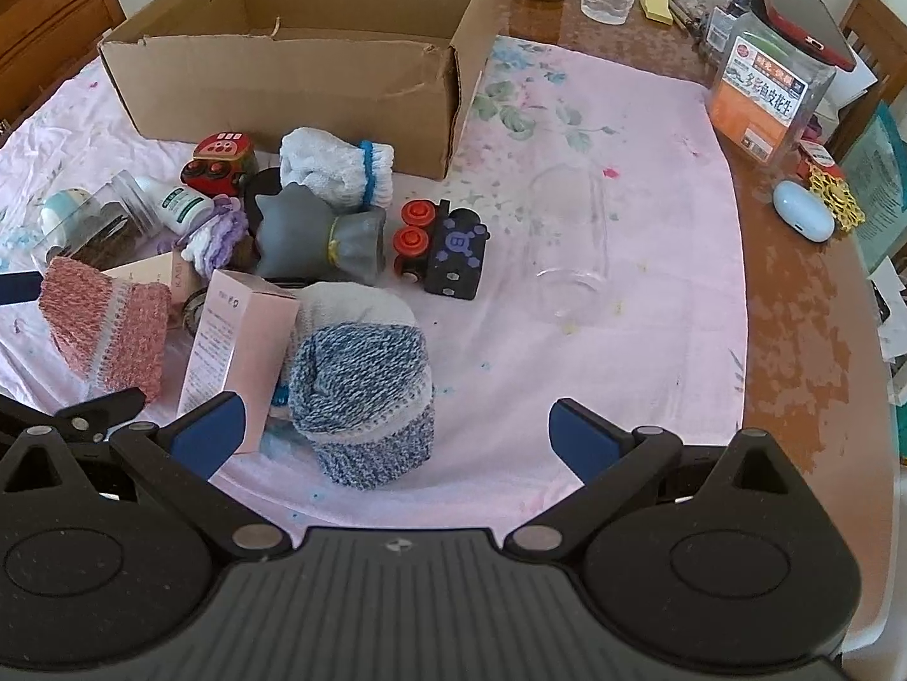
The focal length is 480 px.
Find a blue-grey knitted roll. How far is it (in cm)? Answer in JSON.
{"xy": [359, 392], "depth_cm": 16.5}
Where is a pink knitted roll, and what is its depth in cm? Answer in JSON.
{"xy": [109, 325], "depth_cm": 21.2}
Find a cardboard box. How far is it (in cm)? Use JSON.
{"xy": [247, 323], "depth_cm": 19.0}
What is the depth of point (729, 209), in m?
0.292
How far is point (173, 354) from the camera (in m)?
0.255
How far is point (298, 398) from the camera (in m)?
0.176
